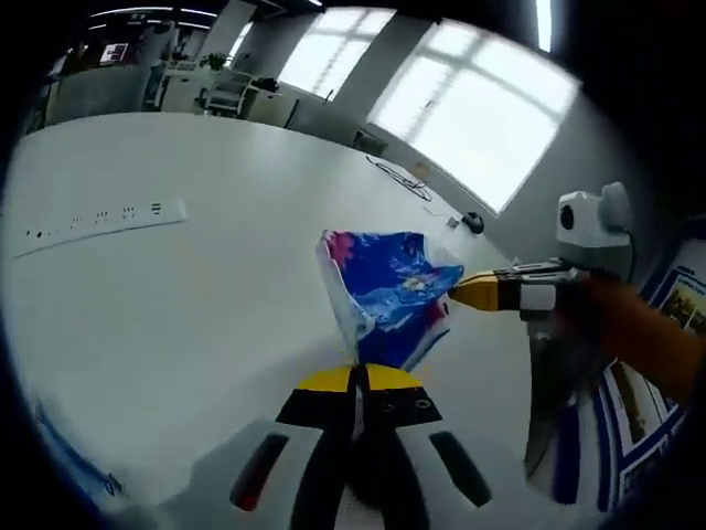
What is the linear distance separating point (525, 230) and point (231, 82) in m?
3.473

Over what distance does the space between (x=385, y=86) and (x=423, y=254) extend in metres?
2.685

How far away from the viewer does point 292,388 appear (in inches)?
6.48

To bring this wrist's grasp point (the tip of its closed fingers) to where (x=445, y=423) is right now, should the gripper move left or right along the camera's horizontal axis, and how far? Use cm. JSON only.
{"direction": "right", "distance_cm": 3.1}

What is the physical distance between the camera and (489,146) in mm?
1663

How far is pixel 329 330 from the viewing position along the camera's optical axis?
0.231 m

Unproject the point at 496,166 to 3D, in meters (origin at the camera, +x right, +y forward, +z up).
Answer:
(1.215, 1.666, 0.855)

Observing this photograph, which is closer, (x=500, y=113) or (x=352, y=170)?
(x=352, y=170)

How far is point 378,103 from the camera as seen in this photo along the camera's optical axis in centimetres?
213.6

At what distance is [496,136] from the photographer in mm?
1591

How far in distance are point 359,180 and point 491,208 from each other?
156.9cm

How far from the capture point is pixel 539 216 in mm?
1487

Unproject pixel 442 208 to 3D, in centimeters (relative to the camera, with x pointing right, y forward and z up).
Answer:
(46.9, 122.6, 30.8)

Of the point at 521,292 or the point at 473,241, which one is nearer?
the point at 521,292

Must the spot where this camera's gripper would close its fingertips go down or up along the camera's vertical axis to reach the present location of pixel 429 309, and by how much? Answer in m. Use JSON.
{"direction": "up", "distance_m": 0.019}

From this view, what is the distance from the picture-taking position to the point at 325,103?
252.1 centimetres

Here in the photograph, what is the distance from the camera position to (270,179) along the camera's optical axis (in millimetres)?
413

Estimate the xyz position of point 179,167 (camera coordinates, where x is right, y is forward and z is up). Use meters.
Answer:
(-0.307, 0.282, 0.163)

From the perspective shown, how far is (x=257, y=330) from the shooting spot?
187 mm

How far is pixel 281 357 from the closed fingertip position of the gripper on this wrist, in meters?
0.091

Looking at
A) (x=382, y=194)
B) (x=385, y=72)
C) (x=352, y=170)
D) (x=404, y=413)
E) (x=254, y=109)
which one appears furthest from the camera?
(x=254, y=109)

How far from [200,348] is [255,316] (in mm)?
63

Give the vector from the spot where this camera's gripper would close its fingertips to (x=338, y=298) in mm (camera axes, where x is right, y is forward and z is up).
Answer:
(-9, 2, 31)

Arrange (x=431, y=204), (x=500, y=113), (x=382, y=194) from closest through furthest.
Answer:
(x=382, y=194) < (x=431, y=204) < (x=500, y=113)

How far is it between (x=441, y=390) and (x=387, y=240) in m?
0.202

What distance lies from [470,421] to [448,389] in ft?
0.187

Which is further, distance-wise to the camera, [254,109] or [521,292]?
[254,109]
